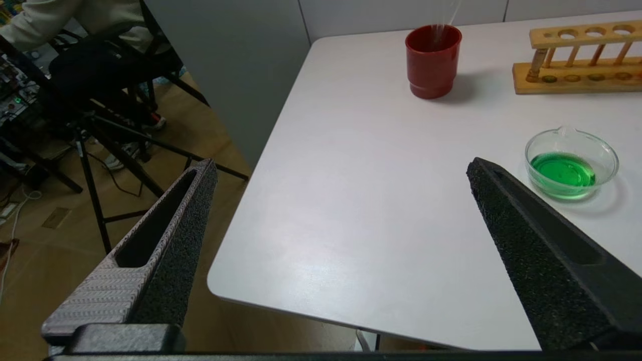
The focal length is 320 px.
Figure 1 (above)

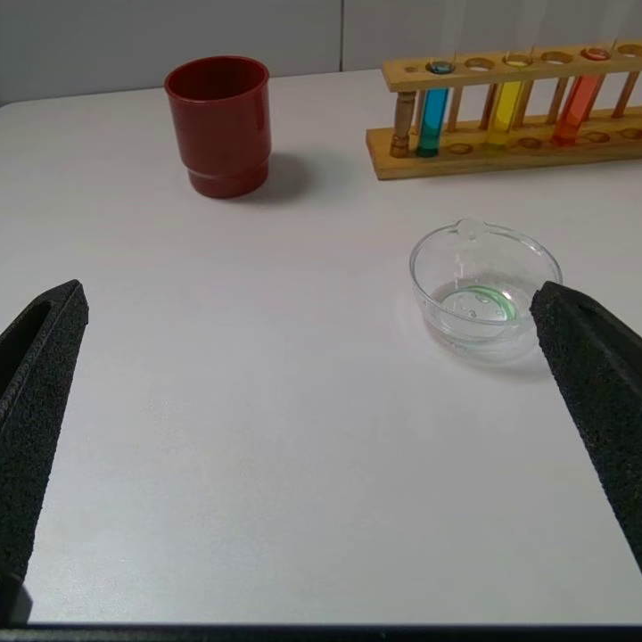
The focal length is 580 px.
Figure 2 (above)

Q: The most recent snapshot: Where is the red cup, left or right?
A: left
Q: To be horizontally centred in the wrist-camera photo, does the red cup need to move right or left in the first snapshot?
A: left
